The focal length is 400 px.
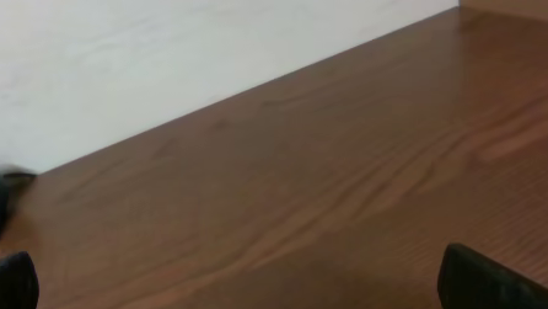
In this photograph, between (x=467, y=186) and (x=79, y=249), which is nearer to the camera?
(x=467, y=186)

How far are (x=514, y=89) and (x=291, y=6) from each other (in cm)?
29.5

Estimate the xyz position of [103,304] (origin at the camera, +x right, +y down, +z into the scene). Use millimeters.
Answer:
(-144, 127, 326)

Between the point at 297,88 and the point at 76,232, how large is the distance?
0.342m

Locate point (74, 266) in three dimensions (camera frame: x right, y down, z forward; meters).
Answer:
(-0.195, 0.110, 0.374)

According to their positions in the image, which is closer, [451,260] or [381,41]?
[451,260]

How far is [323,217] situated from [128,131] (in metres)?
0.351

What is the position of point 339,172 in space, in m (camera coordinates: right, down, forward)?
(0.062, 0.017, 0.391)

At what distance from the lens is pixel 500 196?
0.321 m

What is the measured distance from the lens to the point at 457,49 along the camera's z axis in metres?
0.540

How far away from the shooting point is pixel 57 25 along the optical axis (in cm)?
47.6

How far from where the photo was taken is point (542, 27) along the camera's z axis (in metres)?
0.535

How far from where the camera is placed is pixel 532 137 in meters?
0.366

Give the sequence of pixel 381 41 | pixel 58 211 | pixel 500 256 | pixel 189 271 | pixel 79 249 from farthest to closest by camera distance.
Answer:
1. pixel 381 41
2. pixel 58 211
3. pixel 79 249
4. pixel 189 271
5. pixel 500 256

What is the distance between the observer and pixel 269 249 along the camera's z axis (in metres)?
0.333

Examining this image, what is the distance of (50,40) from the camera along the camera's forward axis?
0.481 metres

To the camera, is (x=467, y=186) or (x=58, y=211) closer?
(x=467, y=186)

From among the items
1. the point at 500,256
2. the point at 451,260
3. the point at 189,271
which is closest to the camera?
the point at 451,260

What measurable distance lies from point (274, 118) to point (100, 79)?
0.246 metres

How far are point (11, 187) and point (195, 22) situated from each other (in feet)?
1.185

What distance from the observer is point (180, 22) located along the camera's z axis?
0.526 m

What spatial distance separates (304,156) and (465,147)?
14.9 cm

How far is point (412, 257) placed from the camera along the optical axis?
0.293 metres
